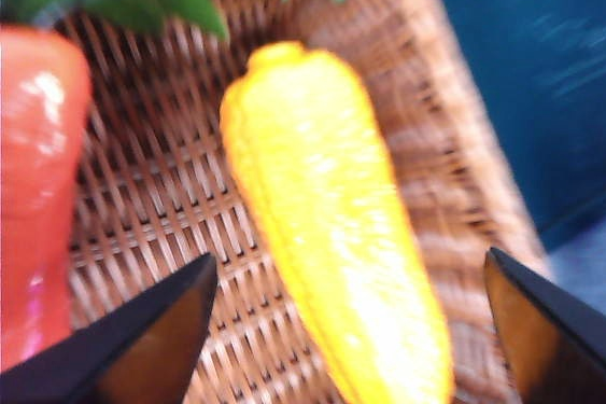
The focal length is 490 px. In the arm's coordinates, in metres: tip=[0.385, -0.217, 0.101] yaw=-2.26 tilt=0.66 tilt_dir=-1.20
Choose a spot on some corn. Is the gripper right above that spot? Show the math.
Corn: pixel (333, 254)
Where the gripper would land: (328, 261)
Error right in the image ~ 0.002 m
Error up in the image ~ 0.001 m
Image right, in the arm's axes = (cos(yaw), sin(yaw)) = (cos(-2.26), sin(-2.26)) = (-0.636, -0.772)
Image up, in the arm's axes = (-sin(yaw), cos(yaw)) = (0.772, -0.636)
Move = error right * image right + error up * image up = 0.002 * (-0.636, -0.772) + 0.001 * (0.772, -0.636) = (-0.001, -0.002) m
Target = tip + move = (0.385, -0.217) + (-0.001, -0.002) = (0.384, -0.219) m
Length of the move = sqrt((-0.001)**2 + (-0.002)**2) = 0.002 m
Lined up (within 0.02 m)? 0.002 < 0.02, so yes
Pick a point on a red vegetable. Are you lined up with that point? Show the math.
Red vegetable: pixel (32, 189)
Where the gripper would land: (328, 261)
Error right in the image ~ -0.078 m
Error up in the image ~ 0.020 m
Image right, in the arm's axes = (cos(yaw), sin(yaw)) = (cos(-2.26), sin(-2.26)) = (-0.636, -0.772)
Image up, in the arm's axes = (-sin(yaw), cos(yaw)) = (0.772, -0.636)
Move = error right * image right + error up * image up = -0.078 * (-0.636, -0.772) + 0.020 * (0.772, -0.636) = (0.065, 0.047) m
Target = tip + move = (0.385, -0.217) + (0.065, 0.047) = (0.450, -0.170) m
Length of the move = sqrt(0.065**2 + 0.047**2) = 0.080 m
Lined up (within 0.02 m)? 0.080 >= 0.02, so no
